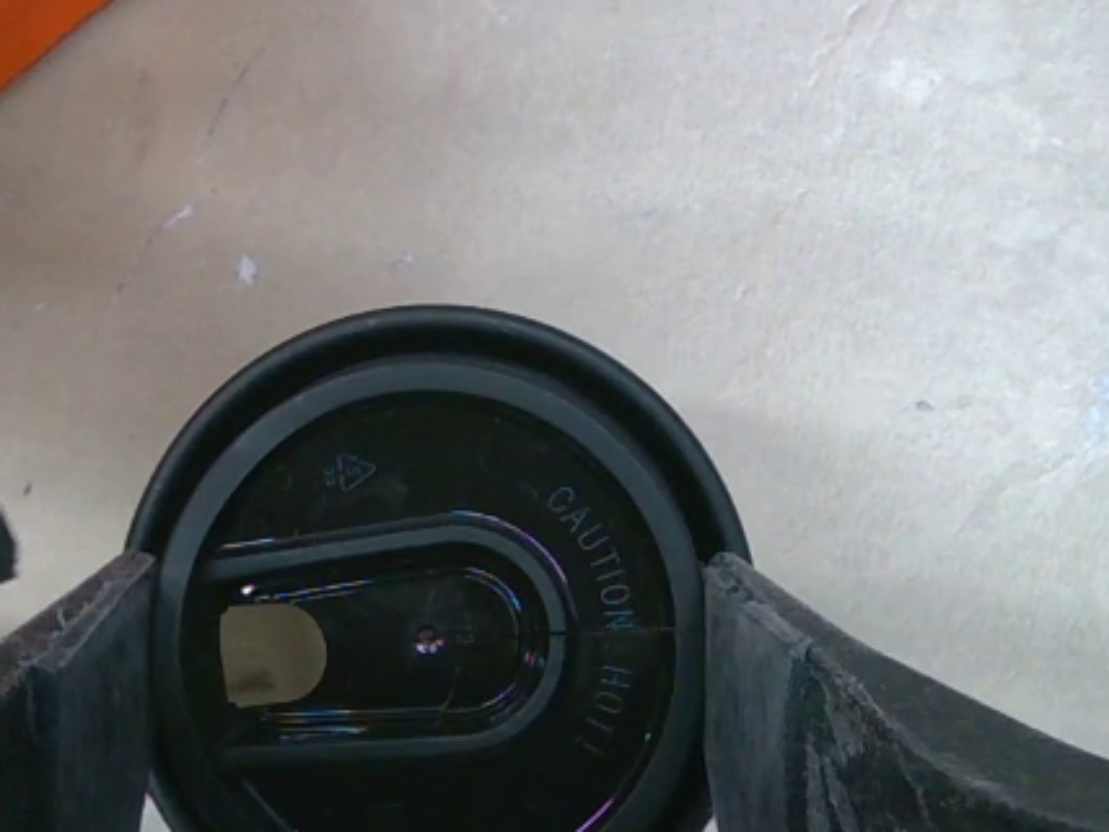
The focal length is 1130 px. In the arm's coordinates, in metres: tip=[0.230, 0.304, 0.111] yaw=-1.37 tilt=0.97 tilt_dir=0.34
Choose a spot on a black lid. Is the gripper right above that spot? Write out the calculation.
Black lid: at (434, 524)
Spot straight below the gripper: (431, 579)
Offset right in the image ≈ 0.003 m
Offset up in the image ≈ 0.008 m
Image right, in the arm's axes = (cos(yaw), sin(yaw)) = (cos(-1.37), sin(-1.37)) = (0.199, -0.980)
Image up, in the arm's axes = (-sin(yaw), cos(yaw)) = (0.980, 0.199)
Move = offset right × image right + offset up × image up = 0.003 × (0.199, -0.980) + 0.008 × (0.980, 0.199) = (0.008, -0.001) m
New position = tip + move = (0.230, 0.304) + (0.008, -0.001) = (0.238, 0.303) m
Length of the move = √(0.008² + (-0.001)²) = 0.008 m
Lined up (within 0.02 m)? 0.008 < 0.02, so yes
